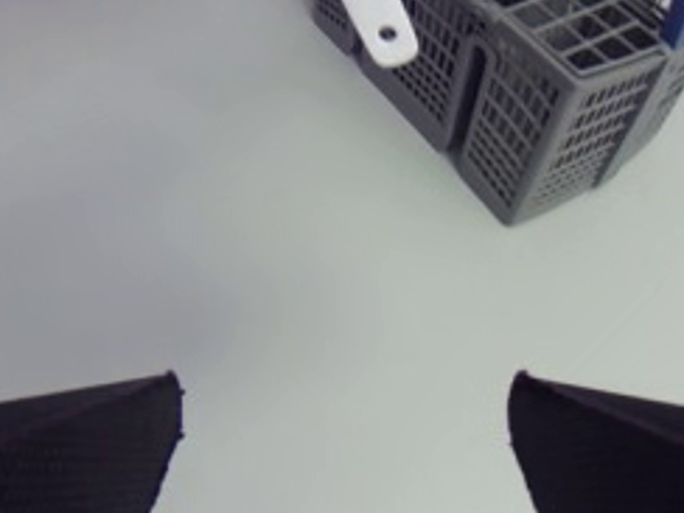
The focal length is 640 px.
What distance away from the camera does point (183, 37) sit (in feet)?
1.367

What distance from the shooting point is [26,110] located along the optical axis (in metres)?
0.380

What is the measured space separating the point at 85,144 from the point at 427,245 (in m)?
0.215

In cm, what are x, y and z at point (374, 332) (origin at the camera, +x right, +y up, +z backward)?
(1.6, -3.7, -31.2)

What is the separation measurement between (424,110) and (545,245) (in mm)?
102

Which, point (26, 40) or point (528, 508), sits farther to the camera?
point (26, 40)

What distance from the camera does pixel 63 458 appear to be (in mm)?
68

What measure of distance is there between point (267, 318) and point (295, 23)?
0.733 ft

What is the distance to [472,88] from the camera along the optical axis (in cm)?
31.3

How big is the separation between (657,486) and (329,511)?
0.226 meters

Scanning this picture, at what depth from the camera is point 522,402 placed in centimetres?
10.1

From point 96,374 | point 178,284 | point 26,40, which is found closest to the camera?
point 96,374

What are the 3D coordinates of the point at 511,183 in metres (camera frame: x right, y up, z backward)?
(0.087, 0.037, -0.319)

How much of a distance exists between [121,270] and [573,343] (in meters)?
0.238

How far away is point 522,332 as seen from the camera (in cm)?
31.4

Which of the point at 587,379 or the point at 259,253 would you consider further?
the point at 259,253

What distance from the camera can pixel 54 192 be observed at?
347 mm

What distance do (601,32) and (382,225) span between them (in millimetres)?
153

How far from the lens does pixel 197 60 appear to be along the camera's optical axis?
404 millimetres

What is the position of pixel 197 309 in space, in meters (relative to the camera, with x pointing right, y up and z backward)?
(-0.072, -0.027, -0.314)

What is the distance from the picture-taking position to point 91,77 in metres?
0.396

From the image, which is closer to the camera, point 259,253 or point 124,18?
point 259,253

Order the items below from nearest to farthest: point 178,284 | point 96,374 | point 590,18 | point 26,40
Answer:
1. point 590,18
2. point 96,374
3. point 178,284
4. point 26,40
